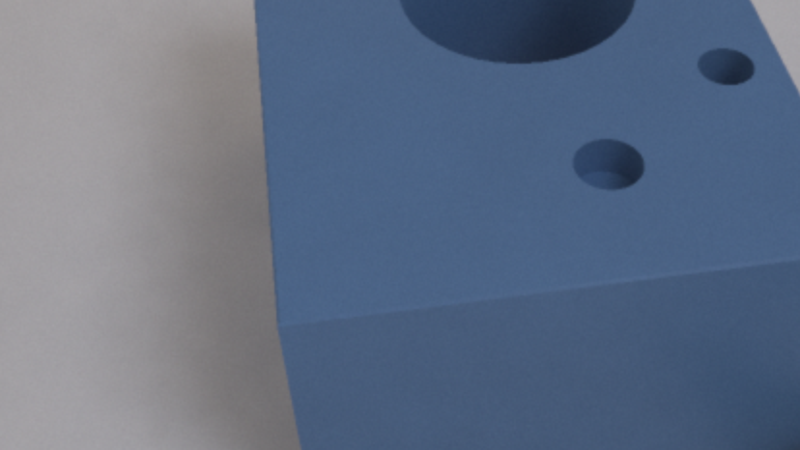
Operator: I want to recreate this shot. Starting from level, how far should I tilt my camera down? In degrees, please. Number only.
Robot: 48
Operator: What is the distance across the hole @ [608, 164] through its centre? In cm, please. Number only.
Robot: 1.2
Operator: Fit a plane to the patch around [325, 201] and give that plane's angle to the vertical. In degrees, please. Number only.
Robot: 90
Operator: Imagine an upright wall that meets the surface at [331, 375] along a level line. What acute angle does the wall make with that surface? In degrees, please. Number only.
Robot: 0
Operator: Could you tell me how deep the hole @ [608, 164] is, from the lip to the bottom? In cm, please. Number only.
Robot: 0.8
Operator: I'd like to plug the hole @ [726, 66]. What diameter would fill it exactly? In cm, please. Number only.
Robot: 1.0
